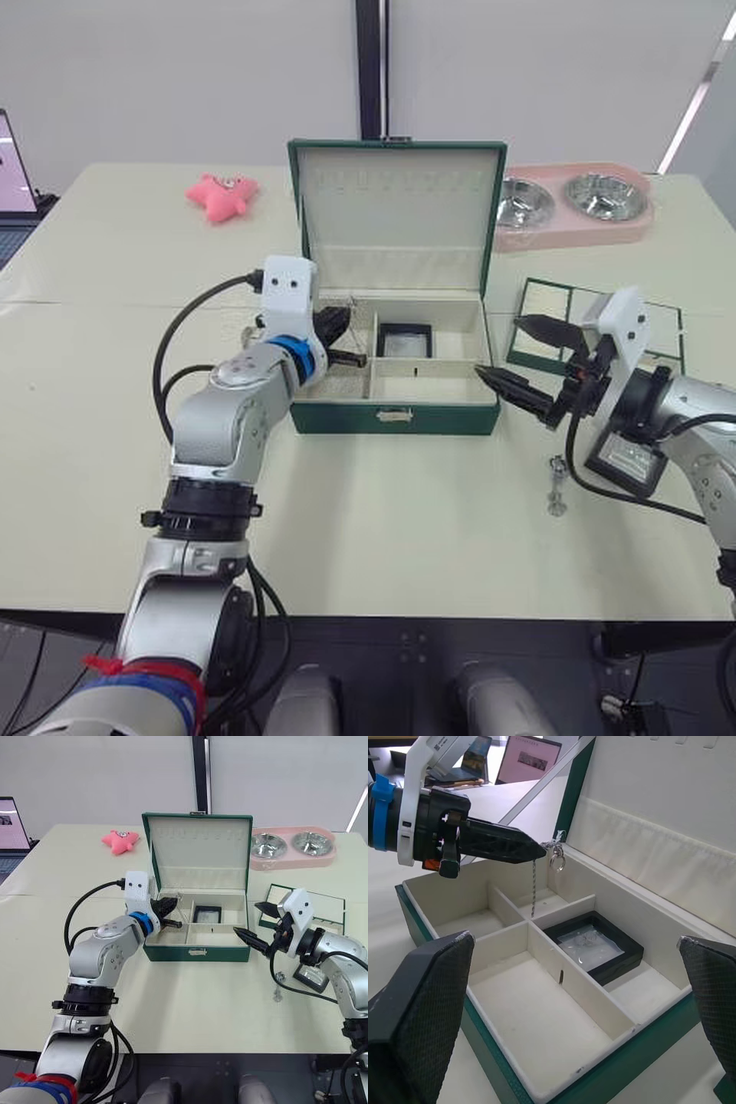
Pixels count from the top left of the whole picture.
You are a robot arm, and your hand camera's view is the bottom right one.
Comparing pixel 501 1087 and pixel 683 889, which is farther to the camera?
pixel 683 889

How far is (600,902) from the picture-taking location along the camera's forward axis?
0.298 metres

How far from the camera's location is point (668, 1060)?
20.3cm

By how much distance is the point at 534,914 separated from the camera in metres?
0.323

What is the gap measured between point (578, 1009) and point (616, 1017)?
3.9 cm

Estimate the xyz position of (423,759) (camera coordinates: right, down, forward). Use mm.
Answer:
(-87, -109, 202)

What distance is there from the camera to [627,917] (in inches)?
10.80

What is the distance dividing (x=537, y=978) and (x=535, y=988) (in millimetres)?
10

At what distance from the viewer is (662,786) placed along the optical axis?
0.249 m

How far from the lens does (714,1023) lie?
8.2cm

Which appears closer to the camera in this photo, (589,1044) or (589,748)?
(589,1044)

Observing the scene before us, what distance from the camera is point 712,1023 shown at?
83 mm

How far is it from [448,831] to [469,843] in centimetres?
1.7

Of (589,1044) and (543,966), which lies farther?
(543,966)

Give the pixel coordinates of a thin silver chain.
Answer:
(534, 893)

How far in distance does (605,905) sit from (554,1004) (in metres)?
0.111

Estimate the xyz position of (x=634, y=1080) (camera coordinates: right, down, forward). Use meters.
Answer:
(0.053, 0.103, 0.192)

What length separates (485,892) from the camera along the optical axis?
316mm
